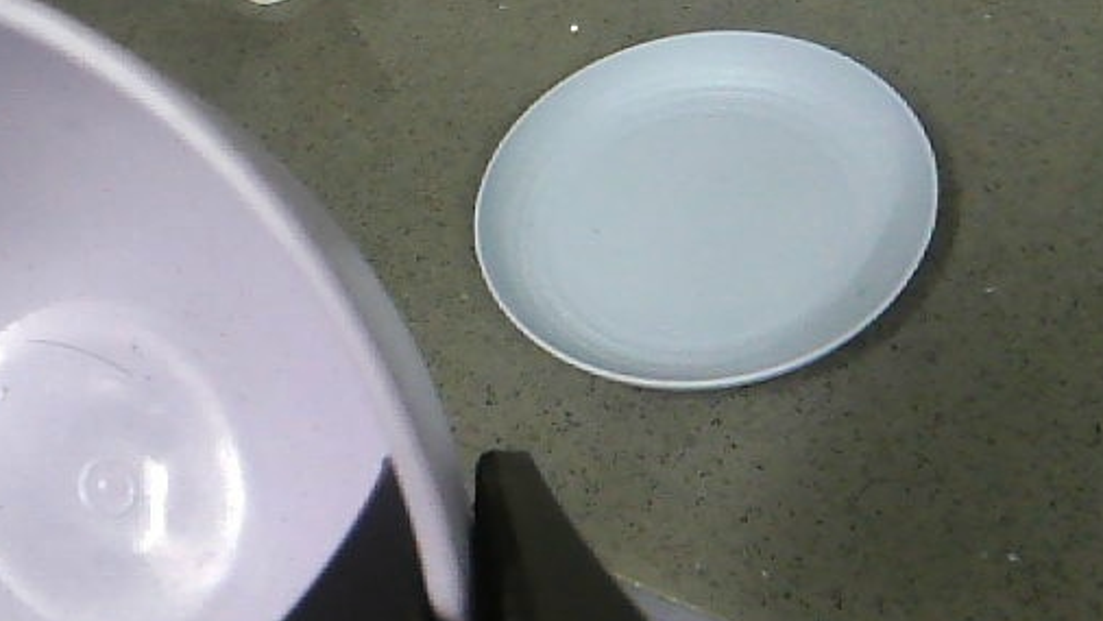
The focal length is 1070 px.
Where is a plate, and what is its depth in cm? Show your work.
Position in the image: (709, 208)
Edges: (476, 210), (936, 210)
Apparent size = 936 − 476 = 460 px
Real size ≈ 21.9 cm
Depth = focal length × real size ÷ apparent size = 1070 × 21.9 ÷ 460 = 50.9 cm
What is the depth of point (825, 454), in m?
0.463
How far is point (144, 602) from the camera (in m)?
0.155
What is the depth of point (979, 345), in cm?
47.3
